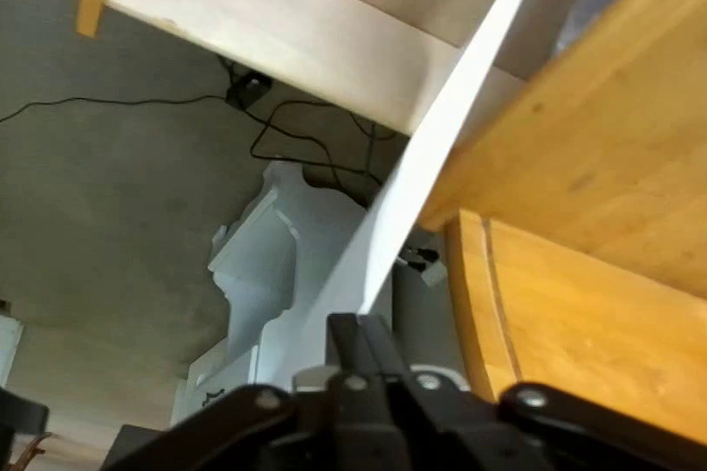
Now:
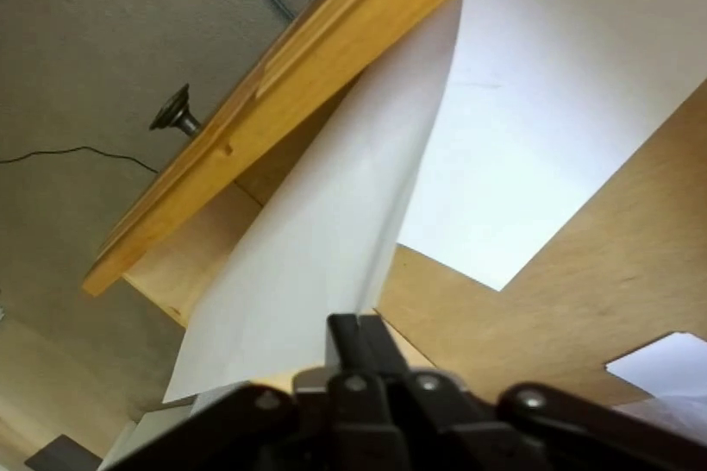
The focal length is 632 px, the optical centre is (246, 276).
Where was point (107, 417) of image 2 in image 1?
[156, 387]
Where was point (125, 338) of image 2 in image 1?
[144, 295]
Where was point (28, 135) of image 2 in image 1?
out of view
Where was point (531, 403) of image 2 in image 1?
on the gripper
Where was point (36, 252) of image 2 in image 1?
[28, 245]
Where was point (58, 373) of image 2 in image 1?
[96, 363]
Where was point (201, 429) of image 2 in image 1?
on the gripper
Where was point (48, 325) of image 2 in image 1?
[68, 317]
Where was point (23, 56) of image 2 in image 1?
out of view
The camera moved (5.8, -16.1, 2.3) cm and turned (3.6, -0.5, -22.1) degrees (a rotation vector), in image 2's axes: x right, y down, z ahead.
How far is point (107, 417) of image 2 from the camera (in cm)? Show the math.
In image 1: (156, 387)
Lens distortion: small
Corrected for the turn = (156, 387) rotated by (-3.6, 0.5, 22.1) degrees = (117, 386)
Shift in y = 386 - 417 = -31 px
Pixels from centre = 386 - 276 = 110 px
Depth = (focal length × move down - pixels from centre × move ahead) / shift = (632 × (-16.1) - 110 × 2.3) / (-31) = (-10175.2 - 253) / (-31) = -10428.2 / (-31) = 336.4 cm
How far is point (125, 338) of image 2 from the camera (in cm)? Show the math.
In image 1: (144, 295)
Lens distortion: small
Corrected for the turn = (144, 295) rotated by (-3.6, 0.5, 22.1) degrees = (142, 295)
Shift in y = 295 - 338 = -43 px
Pixels from centre = 295 - 276 = 19 px
Depth = (focal length × move down - pixels from centre × move ahead) / shift = (632 × (-16.1) - 19 × 2.3) / (-43) = (-10175.2 - 43.7) / (-43) = -10218.9 / (-43) = 237.6 cm
